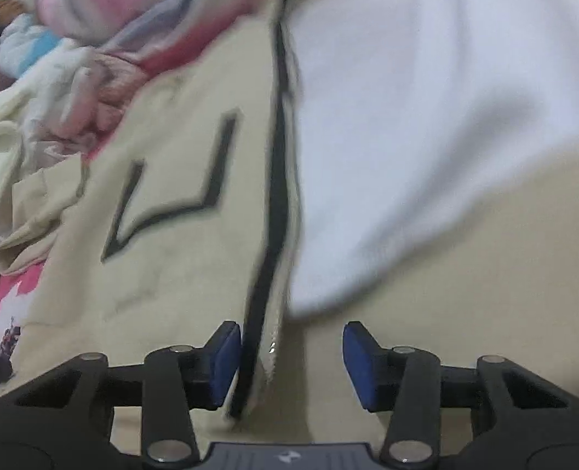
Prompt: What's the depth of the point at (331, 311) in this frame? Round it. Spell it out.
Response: Seventeen centimetres.

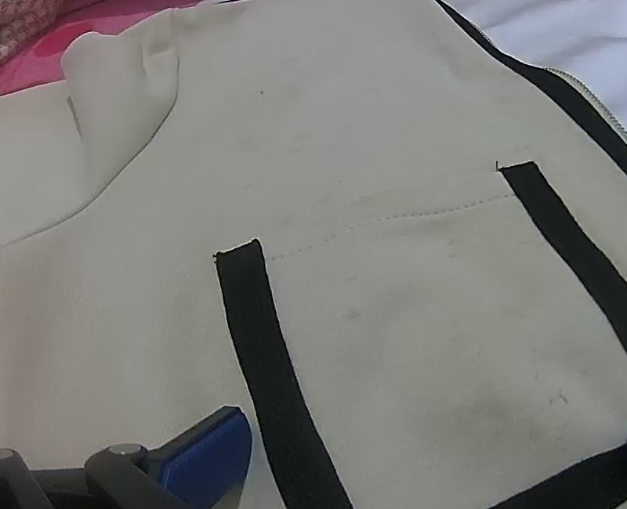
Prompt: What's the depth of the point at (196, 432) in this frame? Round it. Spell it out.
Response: Twelve centimetres.

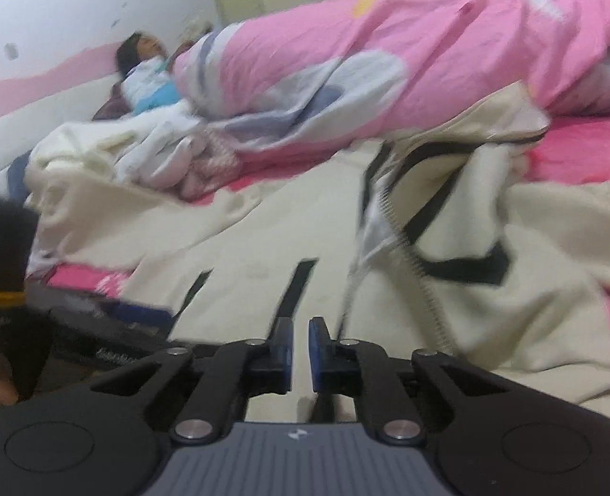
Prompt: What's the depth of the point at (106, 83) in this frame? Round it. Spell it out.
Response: One hundred twenty-eight centimetres.

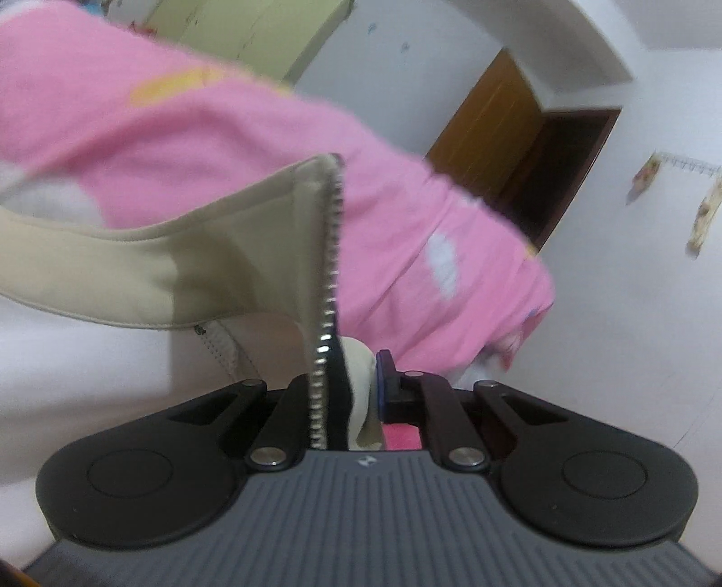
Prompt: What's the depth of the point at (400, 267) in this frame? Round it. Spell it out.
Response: Thirty-four centimetres.

